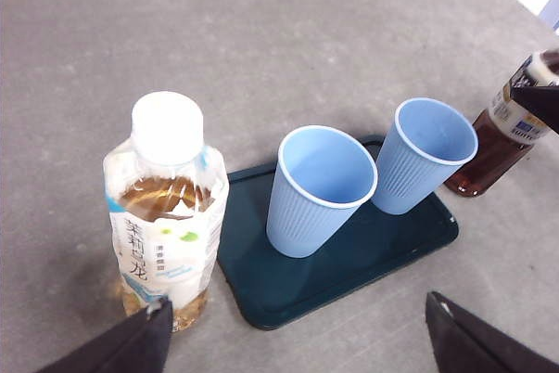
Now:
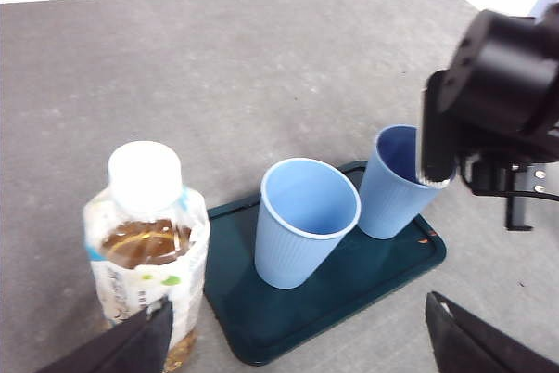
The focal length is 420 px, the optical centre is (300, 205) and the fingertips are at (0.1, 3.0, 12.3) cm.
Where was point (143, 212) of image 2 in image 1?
[164, 164]
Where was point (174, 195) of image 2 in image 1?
[196, 150]
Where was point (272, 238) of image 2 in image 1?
[286, 205]
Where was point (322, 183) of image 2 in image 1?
[339, 152]
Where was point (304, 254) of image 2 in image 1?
[318, 223]
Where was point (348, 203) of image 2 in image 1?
[364, 174]
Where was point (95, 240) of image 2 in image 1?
[114, 191]
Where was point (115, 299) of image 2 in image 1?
[132, 253]
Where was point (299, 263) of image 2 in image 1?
[313, 231]
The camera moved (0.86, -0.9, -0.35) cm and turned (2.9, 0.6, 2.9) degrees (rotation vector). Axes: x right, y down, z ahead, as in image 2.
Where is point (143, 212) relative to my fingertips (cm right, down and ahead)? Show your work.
Same point in image 1: (164, 164)
Lens distortion: small
With the camera's turn undone = (164, 164) rotated by (-2.9, -0.6, -2.9) degrees = (158, 192)
Disparity in y = 192 − 212 = -20 px
Pixels from centre = 192 − 205 = -13 px
Depth = (focal length × move down − pixels from centre × move ahead) ÷ disparity = (420 × (-0.9) − (-13) × (-0.35)) ÷ (-20) = (-378 − 4.55) ÷ (-20) = -382.55 ÷ (-20) = 19.1 cm
Right of the camera = (x − centre x) × depth ÷ focal length = (143 − 300) × 19.1 ÷ 420 = -7.1 cm
Down from the camera = (y − centre y) × depth ÷ focal length = (212 − 205) × 19.1 ÷ 420 = 0.3 cm
Offset = (right, down, depth) − fingertips = (-7.1, 0.3, 19.1) − (0.1, 3.0, 12.3) = (-7.2, -2.7, 6.8) cm
If I closed now, would that point be between the fingertips? no
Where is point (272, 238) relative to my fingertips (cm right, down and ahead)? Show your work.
Same point in image 1: (286, 205)
Lens distortion: small
With the camera's turn undone = (286, 205) rotated by (-2.9, -0.6, -2.9) degrees = (282, 227)
Disparity in y = 227 − 238 = -11 px
Pixels from centre = 227 − 205 = 22 px
Depth = (focal length × move down − pixels from centre × move ahead) ÷ disparity = (420 × (-0.9) − 22 × (-0.35)) ÷ (-11) = (-378 − (-7.7)) ÷ (-11) = -370.3 ÷ (-11) = 33.7 cm
Right of the camera = (x − centre x) × depth ÷ focal length = (272 − 300) × 33.7 ÷ 420 = -2.2 cm
Down from the camera = (y − centre y) × depth ÷ focal length = (238 − 205) × 33.7 ÷ 420 = 2.6 cm
Offset = (right, down, depth) − fingertips = (-2.2, 2.6, 33.7) − (0.1, 3.0, 12.3) = (-2.3, -0.4, 21.4) cm
If I closed now, would that point be between the fingertips? no
